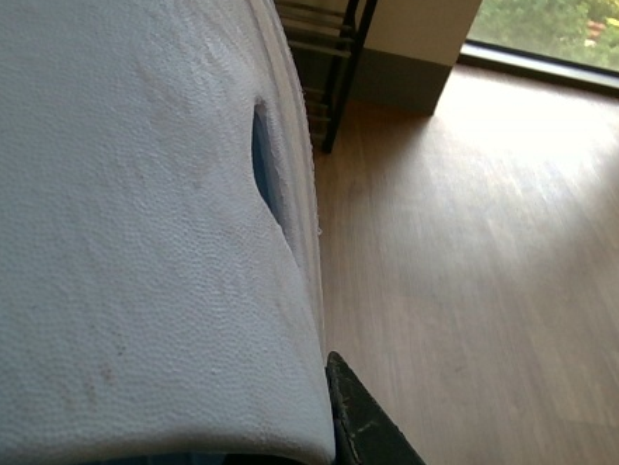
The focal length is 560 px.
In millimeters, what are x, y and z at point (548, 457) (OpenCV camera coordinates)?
(288, 273, 692)

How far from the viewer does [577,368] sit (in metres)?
0.810

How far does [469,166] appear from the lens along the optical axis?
45.40 inches

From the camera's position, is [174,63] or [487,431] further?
[487,431]

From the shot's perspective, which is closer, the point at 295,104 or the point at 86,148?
the point at 86,148

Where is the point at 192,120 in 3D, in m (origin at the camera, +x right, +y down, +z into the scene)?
(-0.015, -0.015, 0.072)

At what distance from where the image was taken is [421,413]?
68.6 cm

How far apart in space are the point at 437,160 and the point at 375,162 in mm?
144

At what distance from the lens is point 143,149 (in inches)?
2.59

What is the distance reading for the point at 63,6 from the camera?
7.4 centimetres

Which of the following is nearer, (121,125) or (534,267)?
(121,125)

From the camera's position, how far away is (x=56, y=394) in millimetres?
54

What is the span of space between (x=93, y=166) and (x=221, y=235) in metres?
0.017

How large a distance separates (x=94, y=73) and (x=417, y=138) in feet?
3.833

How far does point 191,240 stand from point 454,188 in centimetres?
105.1

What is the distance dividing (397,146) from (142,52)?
1.099 metres

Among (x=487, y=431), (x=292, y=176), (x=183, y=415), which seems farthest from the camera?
(x=487, y=431)

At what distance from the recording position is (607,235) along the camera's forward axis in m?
1.089

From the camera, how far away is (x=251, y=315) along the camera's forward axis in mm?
68

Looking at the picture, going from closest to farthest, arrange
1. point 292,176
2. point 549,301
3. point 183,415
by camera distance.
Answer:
point 183,415, point 292,176, point 549,301

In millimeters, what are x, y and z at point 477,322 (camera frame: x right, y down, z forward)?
(242, 131, 828)

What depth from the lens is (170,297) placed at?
0.201ft
